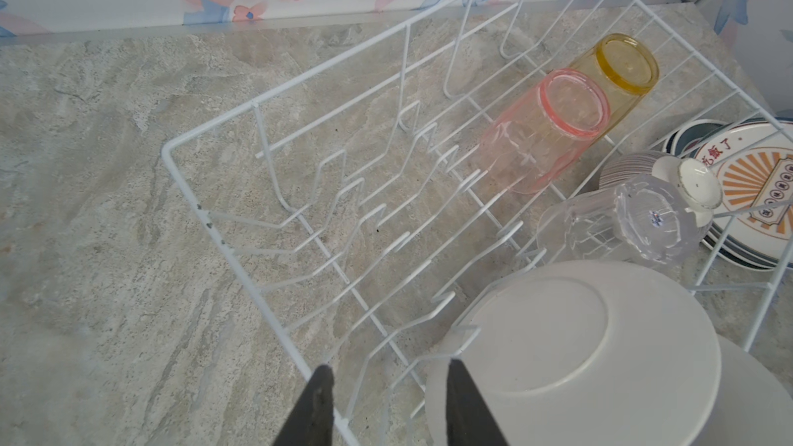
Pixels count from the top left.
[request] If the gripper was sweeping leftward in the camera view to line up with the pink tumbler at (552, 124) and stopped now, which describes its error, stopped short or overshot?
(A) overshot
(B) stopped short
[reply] A
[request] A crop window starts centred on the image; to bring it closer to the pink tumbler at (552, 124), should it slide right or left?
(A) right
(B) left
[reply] A
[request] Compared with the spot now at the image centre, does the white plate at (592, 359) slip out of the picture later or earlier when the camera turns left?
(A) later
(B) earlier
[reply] B
